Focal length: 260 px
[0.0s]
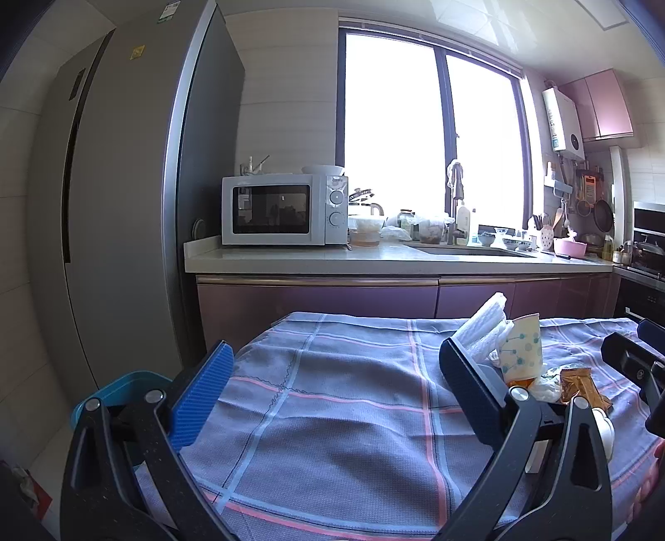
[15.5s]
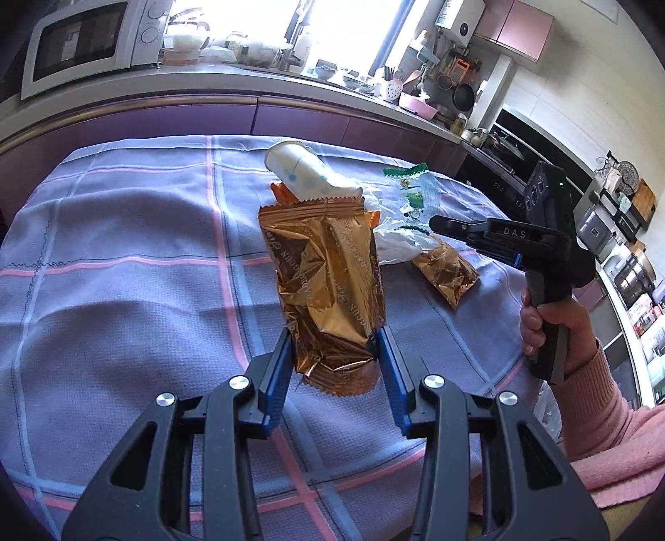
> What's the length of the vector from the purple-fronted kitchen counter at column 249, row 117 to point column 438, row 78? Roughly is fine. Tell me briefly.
approx 1735 mm
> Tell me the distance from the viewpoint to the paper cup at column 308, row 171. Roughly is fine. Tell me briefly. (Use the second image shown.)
199 mm.
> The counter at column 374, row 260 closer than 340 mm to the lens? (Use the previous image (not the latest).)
No
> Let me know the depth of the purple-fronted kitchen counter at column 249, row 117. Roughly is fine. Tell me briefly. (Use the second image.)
Estimated at 528 mm.
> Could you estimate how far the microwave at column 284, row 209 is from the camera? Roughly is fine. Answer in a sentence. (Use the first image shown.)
Its depth is about 851 mm.
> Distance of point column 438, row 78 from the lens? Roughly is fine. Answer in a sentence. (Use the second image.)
It's about 1440 mm away.
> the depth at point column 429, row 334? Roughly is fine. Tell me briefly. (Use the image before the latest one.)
Depth: 431 mm.
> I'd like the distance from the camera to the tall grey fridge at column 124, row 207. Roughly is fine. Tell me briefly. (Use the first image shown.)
518 mm or so.
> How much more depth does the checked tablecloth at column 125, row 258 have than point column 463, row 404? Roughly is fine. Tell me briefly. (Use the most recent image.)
68 mm more distance.
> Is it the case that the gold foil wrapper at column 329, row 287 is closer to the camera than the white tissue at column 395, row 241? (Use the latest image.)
Yes
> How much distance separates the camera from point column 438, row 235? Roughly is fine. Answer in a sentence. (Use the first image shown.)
Point column 438, row 235 sits about 1202 mm away.
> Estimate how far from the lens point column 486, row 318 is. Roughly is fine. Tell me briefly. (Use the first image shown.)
Approximately 297 mm.
